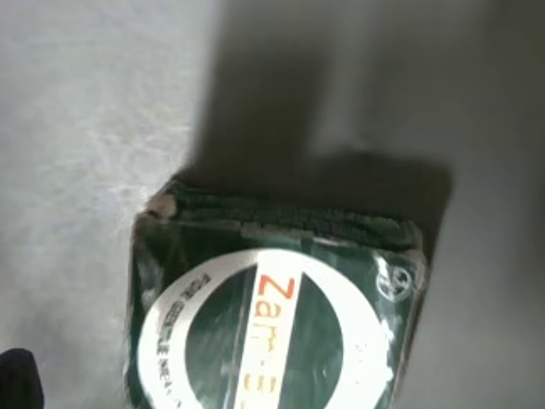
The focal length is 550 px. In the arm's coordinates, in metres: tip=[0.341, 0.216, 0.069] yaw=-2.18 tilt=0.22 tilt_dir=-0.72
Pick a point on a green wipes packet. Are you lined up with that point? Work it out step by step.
Green wipes packet: pixel (276, 288)
Going straight down, the gripper lands at: (297, 323)
Error right in the picture: about -0.004 m
Error up in the picture: about 0.008 m
Picture right, in the arm's axes = (cos(yaw), sin(yaw)) = (cos(-2.18), sin(-2.18)) = (-0.572, -0.820)
Picture up, in the arm's axes = (-sin(yaw), cos(yaw)) = (0.820, -0.572)
Move = error right * picture right + error up * picture up = -0.004 * (-0.572, -0.820) + 0.008 * (0.820, -0.572) = (0.009, -0.001) m
Goal = tip + move = (0.341, 0.216) + (0.009, -0.001) = (0.350, 0.215) m
Distance to move = sqrt(0.009^2 + (-0.001)^2) = 0.009 m
Lined up (within 0.02 m)? 0.009 < 0.02, so yes
